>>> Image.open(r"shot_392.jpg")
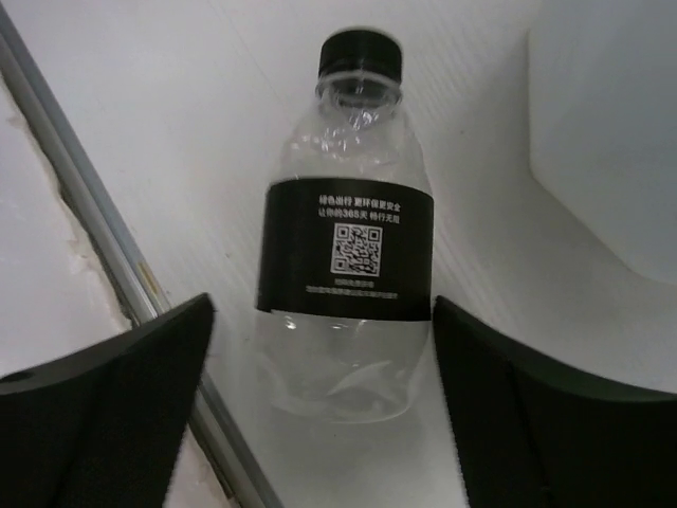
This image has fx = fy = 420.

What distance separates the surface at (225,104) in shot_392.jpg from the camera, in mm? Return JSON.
{"result_mm": 189}

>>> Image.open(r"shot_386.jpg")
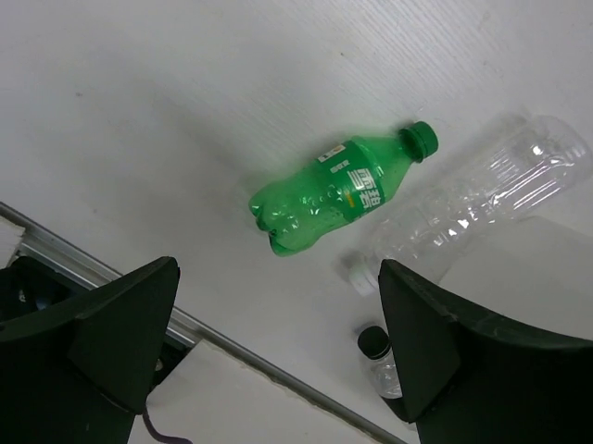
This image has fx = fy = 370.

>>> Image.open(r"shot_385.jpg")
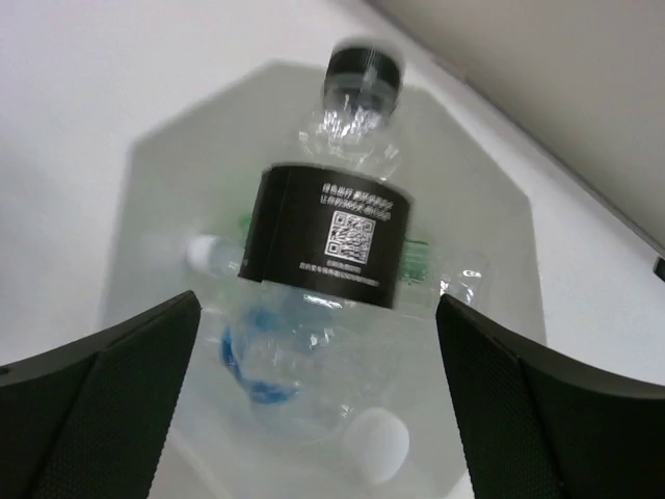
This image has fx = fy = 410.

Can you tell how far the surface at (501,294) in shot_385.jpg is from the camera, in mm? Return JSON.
{"result_mm": 235}

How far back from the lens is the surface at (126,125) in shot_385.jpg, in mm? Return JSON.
{"result_mm": 483}

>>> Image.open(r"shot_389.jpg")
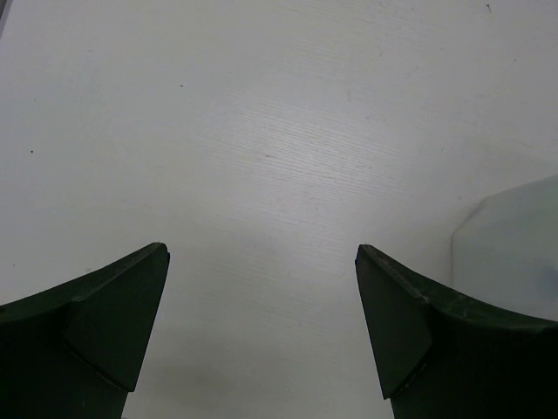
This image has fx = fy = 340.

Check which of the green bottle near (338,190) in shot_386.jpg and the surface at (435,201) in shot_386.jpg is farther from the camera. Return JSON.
{"result": "surface at (435,201) in shot_386.jpg"}

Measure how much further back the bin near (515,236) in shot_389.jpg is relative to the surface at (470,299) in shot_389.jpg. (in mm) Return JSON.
{"result_mm": 182}

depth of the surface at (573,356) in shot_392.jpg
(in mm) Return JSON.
{"result_mm": 169}

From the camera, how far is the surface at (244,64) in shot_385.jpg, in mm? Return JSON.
{"result_mm": 540}

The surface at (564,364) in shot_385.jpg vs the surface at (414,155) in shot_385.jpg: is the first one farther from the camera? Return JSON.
{"result": false}

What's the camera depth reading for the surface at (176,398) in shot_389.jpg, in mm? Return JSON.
{"result_mm": 344}

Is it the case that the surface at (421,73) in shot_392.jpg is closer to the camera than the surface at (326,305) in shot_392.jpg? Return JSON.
{"result": false}

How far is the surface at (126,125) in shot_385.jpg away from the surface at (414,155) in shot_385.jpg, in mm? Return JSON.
{"result_mm": 387}

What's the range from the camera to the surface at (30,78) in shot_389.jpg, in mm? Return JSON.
{"result_mm": 357}

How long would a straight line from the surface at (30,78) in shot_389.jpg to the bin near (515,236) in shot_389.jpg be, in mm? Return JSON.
{"result_mm": 484}

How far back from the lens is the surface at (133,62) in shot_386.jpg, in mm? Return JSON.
{"result_mm": 290}

